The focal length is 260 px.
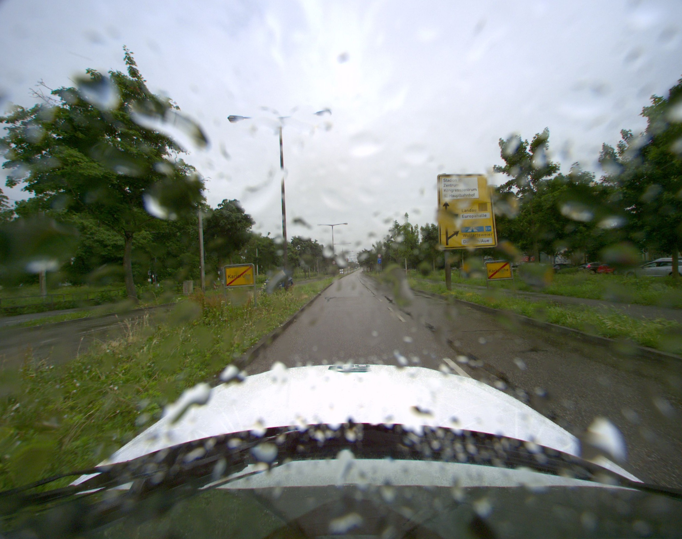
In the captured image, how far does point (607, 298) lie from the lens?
9.71 meters

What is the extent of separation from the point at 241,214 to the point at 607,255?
48177 millimetres

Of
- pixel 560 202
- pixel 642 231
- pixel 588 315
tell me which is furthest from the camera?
pixel 642 231

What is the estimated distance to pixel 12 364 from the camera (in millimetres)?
2984

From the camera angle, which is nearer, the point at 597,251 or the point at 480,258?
the point at 480,258

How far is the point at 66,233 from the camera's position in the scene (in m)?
32.6

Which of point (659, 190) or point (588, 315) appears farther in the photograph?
point (659, 190)

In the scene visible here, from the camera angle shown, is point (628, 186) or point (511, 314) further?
point (628, 186)

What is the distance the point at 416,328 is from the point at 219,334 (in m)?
4.60

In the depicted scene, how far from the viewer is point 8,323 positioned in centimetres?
1064

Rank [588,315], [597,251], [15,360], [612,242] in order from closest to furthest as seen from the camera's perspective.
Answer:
[15,360] < [588,315] < [612,242] < [597,251]

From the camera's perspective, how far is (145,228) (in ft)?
51.2

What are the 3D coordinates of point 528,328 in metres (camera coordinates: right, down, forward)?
(5.33, 1.75, 7.46)

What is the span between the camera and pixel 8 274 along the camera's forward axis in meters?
22.8

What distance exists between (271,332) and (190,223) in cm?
4496

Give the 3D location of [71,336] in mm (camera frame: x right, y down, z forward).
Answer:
(-8209, 2024, 7640)

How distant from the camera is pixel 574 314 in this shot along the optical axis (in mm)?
6368

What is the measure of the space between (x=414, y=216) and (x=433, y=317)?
27.7 feet

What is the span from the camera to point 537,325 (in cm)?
667

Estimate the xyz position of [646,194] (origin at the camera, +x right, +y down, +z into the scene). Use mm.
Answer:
(17140, -4107, 14549)

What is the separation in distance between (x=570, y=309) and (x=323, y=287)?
16.1 metres

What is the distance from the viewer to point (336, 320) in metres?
7.82

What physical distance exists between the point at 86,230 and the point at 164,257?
9.77m
